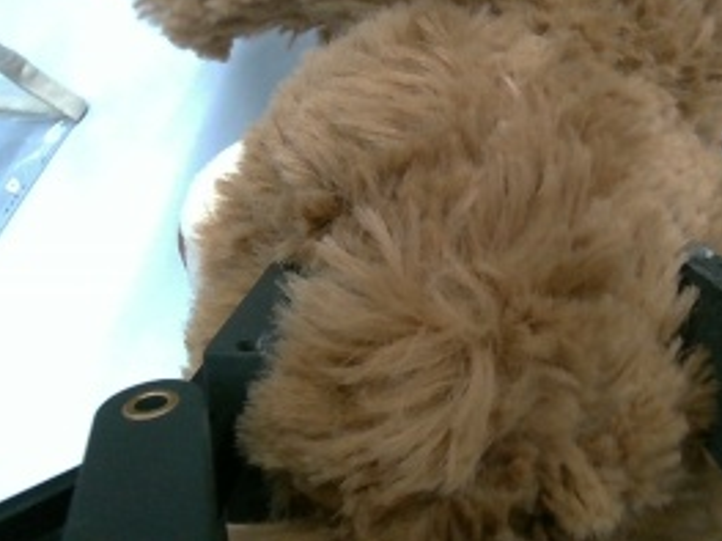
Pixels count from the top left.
Input: In terms of depth, which comes first from the camera: the point at x=575, y=539 or the point at x=182, y=34? Answer in a sentence.
Output: It looks like the point at x=575, y=539 is nearer.
Input: The point at x=199, y=449 — depth? Tell me briefly.
Output: Estimated at 64 millimeters.
Input: Please compare the point at x=48, y=146 and the point at x=432, y=130 and say which is nearer to the camera. Answer in a sentence.
Output: The point at x=432, y=130 is closer to the camera.
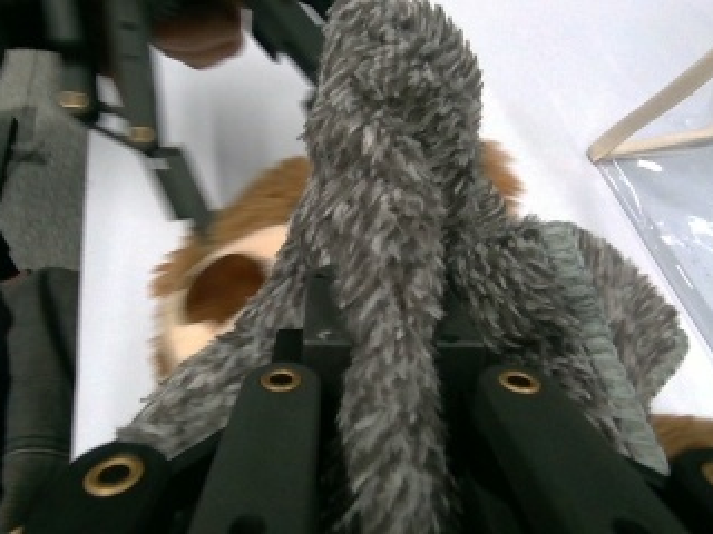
Input: In terms of depth, which comes first from the camera: the point at x=137, y=263 or the point at x=170, y=161? Answer in a sentence.
Output: It looks like the point at x=170, y=161 is nearer.
Input: The point at x=141, y=112 — depth? Tell me briefly.
Output: Estimated at 147 millimeters.
Input: Please compare the point at x=337, y=390 and the point at x=56, y=23 and say which is nearer to the camera. Answer in a sentence.
Output: The point at x=337, y=390 is closer to the camera.
